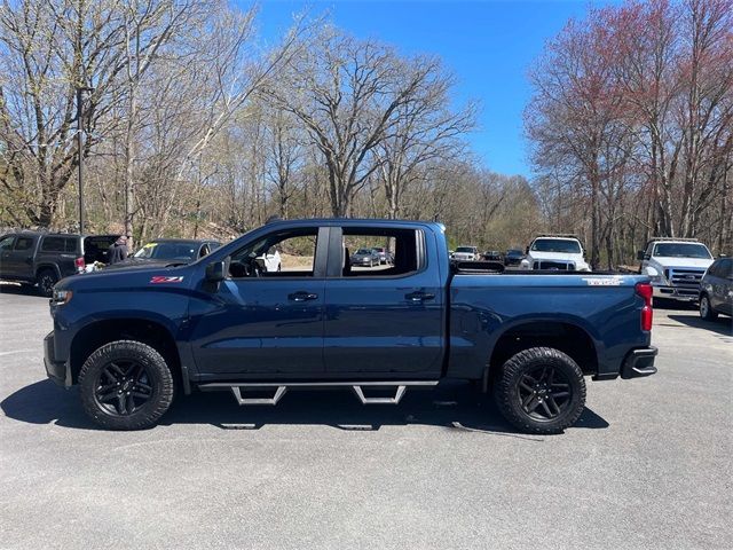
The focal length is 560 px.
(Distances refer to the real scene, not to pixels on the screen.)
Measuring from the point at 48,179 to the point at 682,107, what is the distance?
29564 millimetres

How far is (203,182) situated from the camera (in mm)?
32438

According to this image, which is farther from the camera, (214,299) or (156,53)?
(156,53)

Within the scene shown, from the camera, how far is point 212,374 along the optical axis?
5.00 meters

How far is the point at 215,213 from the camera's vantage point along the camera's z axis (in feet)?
147

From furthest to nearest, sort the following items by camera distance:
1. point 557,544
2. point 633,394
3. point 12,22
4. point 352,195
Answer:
point 352,195
point 12,22
point 633,394
point 557,544

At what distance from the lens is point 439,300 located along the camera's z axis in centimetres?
498

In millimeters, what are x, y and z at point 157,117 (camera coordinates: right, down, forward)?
(-9016, -6793, 24172)

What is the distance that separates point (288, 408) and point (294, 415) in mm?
233

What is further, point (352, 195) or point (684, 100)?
point (352, 195)

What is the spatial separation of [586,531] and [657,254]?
15914mm

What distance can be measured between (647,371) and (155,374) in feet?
14.7

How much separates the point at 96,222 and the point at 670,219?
30.2 metres

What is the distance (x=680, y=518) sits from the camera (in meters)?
3.60

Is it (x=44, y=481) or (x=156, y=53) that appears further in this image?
(x=156, y=53)

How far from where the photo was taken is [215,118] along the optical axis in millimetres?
26516

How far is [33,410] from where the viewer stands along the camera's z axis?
557cm

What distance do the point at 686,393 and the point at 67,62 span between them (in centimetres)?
2263

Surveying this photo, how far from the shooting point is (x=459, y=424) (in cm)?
536

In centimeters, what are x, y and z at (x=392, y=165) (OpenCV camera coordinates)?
(238, -1009, 5169)

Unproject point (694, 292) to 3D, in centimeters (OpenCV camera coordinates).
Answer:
(919, 50, 1569)

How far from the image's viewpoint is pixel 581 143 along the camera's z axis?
34188 mm

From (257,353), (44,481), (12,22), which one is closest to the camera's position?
(44,481)
